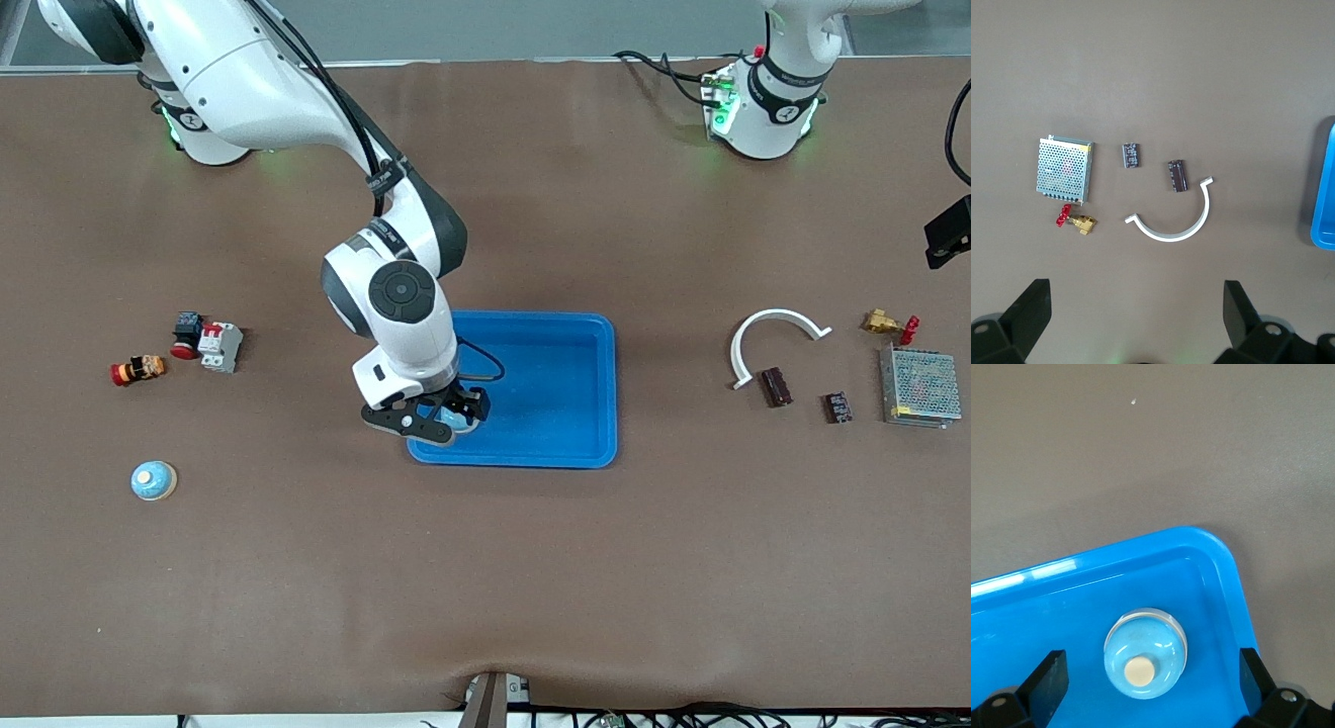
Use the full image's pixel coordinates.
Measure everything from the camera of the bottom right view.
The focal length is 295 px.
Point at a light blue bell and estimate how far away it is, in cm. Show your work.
Location: (1144, 651)
Edges: (1145, 607), (1145, 699)
Span in the image = 699 - 607 = 92 px
Actual span ≈ 6.4 cm
Depth = focal length · actual span / span in the image = 295 · 6.4 / 92 = 20.5 cm
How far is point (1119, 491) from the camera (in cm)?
23.4
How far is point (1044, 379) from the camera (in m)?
0.234
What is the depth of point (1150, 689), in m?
0.200
